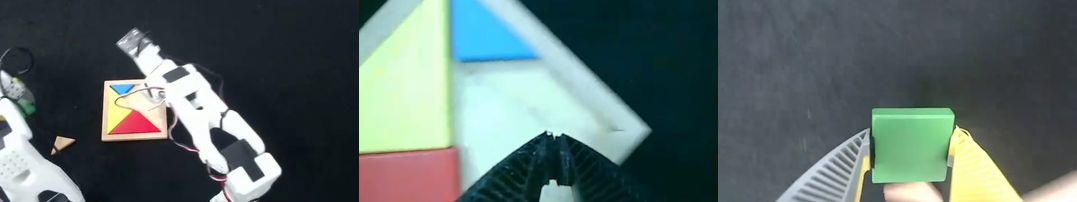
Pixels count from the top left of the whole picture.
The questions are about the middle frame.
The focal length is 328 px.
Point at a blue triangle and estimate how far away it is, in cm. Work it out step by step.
Position in the image: (479, 28)
Edge pixels: (457, 58), (497, 16)
Size in pixels = √((497 − 457)² + (58 − 16)²) = 58 px
Physical size ≈ 2.5 cm
Depth = focal length × physical size / size in pixels = 328 × 2.5 / 58 = 14.1 cm
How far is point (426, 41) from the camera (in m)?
0.142
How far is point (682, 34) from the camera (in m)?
0.159
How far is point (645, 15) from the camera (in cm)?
15.6
